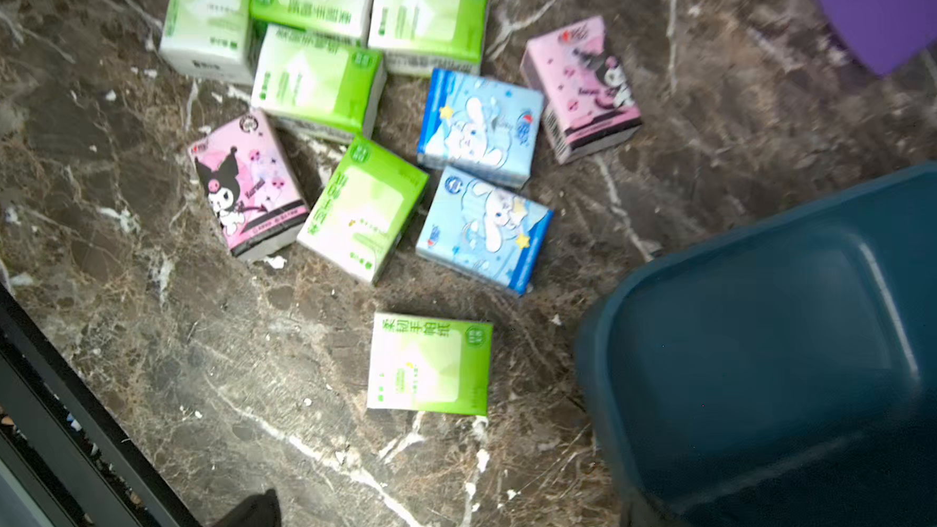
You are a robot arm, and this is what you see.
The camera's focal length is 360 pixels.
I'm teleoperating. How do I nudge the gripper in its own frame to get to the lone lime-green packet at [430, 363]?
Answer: left by 1.1 centimetres, down by 3.7 centimetres, forward by 11.3 centimetres
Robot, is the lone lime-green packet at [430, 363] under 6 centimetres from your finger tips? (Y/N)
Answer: N
